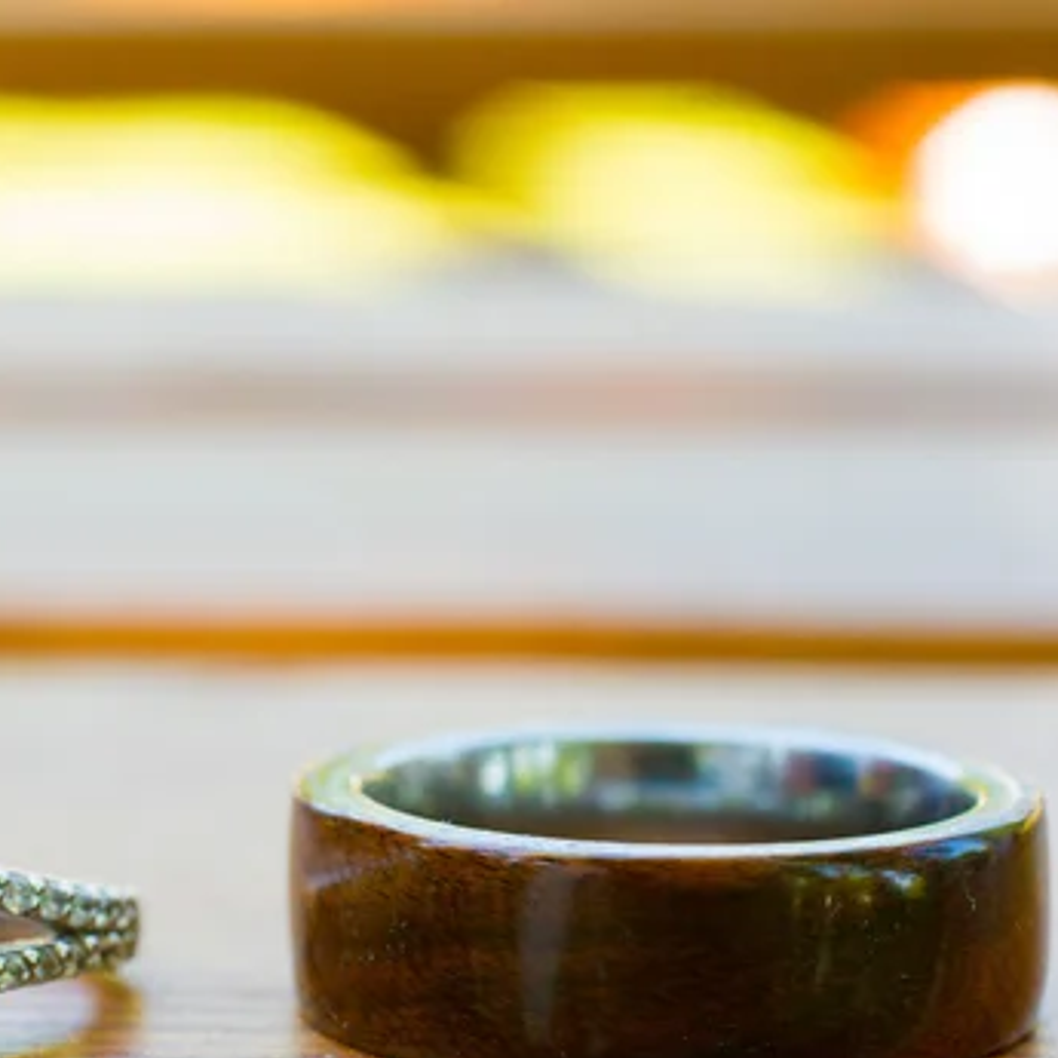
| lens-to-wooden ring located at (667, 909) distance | 10 centimeters |
